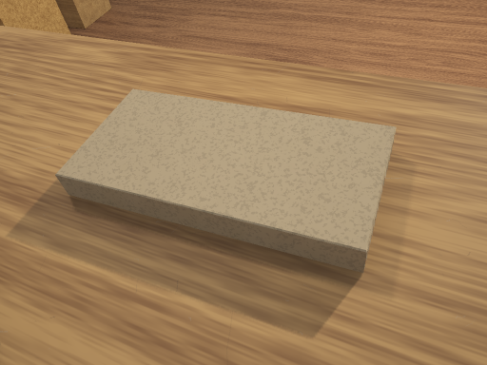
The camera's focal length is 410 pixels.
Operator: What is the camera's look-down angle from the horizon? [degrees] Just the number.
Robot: 47
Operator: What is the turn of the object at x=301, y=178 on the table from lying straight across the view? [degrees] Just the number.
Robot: 22
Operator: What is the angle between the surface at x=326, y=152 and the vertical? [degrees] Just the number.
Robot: 90
